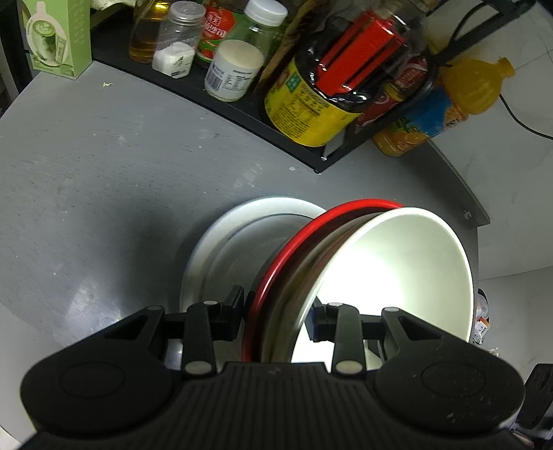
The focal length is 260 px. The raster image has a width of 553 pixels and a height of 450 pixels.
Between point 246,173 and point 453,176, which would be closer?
point 246,173

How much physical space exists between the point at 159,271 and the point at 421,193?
472 millimetres

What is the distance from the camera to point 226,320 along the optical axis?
0.363ft

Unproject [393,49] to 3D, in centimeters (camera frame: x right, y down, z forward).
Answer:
(10.8, -16.5, 16.8)

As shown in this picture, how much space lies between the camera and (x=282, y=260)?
5.23 inches

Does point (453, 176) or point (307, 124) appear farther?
point (453, 176)

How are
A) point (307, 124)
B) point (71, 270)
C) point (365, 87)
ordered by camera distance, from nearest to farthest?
point (71, 270) → point (365, 87) → point (307, 124)

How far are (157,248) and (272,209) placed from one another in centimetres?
11.7

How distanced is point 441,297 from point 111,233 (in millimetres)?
299

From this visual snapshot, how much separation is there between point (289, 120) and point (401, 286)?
20.3cm

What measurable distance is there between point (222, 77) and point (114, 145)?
13.6 cm

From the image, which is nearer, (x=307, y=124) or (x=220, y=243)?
(x=220, y=243)

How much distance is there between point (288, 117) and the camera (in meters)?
0.26

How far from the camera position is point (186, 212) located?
0.24m

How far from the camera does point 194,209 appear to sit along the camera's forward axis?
0.25 metres

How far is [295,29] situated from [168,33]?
0.438 ft

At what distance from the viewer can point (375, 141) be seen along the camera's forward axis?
40.5cm

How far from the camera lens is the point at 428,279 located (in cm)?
18.8

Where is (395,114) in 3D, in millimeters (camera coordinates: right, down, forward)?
(116, -113, 206)

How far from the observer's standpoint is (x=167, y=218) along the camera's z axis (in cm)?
23.5

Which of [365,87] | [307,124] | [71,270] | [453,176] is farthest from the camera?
[453,176]

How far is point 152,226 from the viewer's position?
0.23 metres

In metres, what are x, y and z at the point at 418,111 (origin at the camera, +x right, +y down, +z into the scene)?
(0.220, -0.186, 0.314)
